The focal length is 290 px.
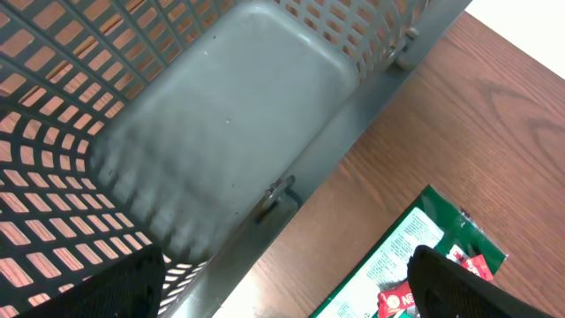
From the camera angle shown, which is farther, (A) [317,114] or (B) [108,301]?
(A) [317,114]

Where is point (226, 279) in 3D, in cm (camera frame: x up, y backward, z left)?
(-7.2, -17.1, 3.4)

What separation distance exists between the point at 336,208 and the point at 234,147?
0.556 feet

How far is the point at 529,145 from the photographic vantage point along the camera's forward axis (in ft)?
1.409

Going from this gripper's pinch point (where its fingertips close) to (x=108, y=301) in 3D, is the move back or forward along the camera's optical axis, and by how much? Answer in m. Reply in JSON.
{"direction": "back", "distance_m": 0.028}

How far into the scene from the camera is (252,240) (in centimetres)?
17.6

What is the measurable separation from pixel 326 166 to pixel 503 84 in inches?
17.16

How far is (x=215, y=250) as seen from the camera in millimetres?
384

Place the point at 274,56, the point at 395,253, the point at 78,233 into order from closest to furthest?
the point at 78,233
the point at 395,253
the point at 274,56

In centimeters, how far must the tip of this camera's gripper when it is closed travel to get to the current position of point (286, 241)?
31.1

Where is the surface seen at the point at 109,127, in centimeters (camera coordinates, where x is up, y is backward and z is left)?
(4.6, -40.8, 25.0)

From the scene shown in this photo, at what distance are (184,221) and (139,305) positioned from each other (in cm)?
32.7

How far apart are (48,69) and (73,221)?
157 mm

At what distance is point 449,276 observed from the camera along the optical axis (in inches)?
2.90

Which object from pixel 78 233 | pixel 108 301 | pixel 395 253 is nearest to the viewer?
pixel 108 301

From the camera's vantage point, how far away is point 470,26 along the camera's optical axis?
0.471 meters

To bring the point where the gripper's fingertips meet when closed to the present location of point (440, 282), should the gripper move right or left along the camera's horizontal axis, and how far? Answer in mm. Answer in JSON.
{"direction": "right", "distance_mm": 44}

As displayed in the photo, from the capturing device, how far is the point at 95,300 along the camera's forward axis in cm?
6.3

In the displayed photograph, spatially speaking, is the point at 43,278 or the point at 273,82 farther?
the point at 273,82

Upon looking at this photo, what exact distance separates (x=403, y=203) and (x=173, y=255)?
326 millimetres

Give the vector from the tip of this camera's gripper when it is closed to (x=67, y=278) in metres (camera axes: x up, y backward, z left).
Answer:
(-0.066, -0.143, 0.181)

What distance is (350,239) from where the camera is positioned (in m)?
0.397

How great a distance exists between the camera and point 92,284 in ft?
0.216

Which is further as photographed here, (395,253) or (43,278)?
(395,253)

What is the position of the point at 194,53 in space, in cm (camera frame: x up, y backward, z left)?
(16.4, -44.0, 13.8)

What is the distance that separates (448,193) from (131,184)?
45.3 centimetres

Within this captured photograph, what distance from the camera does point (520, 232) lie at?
40.2 centimetres
